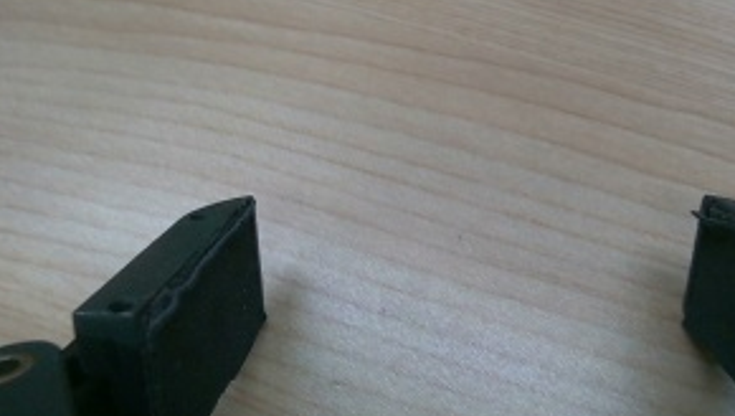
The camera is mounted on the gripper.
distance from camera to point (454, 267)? Around 10.7 centimeters.
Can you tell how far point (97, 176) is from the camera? Estimated at 12.6 centimeters.
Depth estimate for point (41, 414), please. It's roughly 5.4 centimeters from the lens.
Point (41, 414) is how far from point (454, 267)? They're about 7.1 centimeters apart.
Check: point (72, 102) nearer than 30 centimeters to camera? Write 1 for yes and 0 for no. 1
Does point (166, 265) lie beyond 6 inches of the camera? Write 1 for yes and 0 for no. 0
